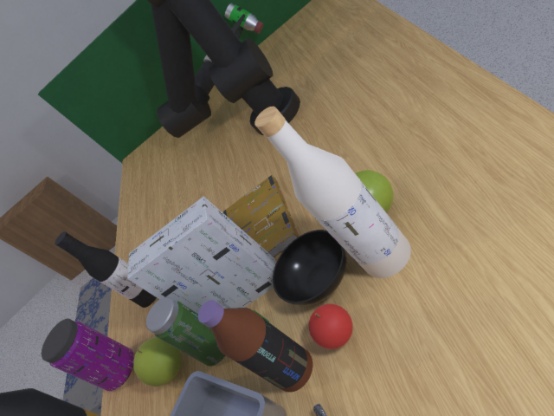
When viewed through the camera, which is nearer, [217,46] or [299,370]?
[299,370]

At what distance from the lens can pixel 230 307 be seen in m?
0.809

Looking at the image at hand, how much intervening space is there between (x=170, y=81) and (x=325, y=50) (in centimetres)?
39.6

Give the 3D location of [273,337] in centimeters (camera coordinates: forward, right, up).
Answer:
(60.8, -0.5, -16.6)

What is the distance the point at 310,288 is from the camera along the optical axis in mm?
747

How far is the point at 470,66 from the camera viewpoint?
836 millimetres

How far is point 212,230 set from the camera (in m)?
0.701

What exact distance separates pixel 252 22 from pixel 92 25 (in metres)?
1.703

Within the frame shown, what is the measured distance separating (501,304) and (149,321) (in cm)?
48.8

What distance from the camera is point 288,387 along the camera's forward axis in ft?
2.127

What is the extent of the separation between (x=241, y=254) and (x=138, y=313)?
15.27 inches

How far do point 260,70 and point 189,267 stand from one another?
482 mm

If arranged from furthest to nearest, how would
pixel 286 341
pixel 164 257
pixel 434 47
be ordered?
1. pixel 434 47
2. pixel 164 257
3. pixel 286 341

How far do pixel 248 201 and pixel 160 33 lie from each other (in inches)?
16.59

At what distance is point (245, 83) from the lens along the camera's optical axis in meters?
1.026

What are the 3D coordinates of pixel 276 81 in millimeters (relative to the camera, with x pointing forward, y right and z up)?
(1261, -2, 338)

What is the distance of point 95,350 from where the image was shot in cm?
84.4

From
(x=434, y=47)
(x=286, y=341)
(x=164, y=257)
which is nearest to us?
(x=286, y=341)

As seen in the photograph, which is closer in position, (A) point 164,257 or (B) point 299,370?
(B) point 299,370

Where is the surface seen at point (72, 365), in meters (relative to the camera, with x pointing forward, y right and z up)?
(0.822, -0.359, -0.276)

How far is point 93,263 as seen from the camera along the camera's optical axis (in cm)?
90.8

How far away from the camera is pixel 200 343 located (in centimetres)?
73.5
